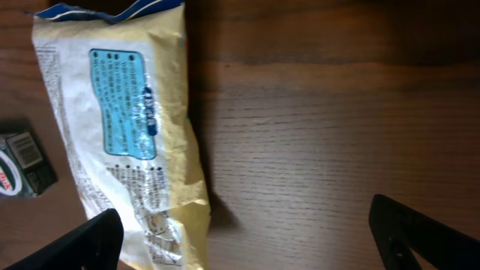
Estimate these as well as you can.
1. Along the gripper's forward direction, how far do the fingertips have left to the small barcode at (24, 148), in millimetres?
~125 millimetres
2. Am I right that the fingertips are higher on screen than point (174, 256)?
yes
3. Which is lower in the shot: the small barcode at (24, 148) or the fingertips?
the fingertips
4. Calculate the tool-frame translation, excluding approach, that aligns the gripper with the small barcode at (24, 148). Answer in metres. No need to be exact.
left by 0.20 metres, then down by 0.03 metres
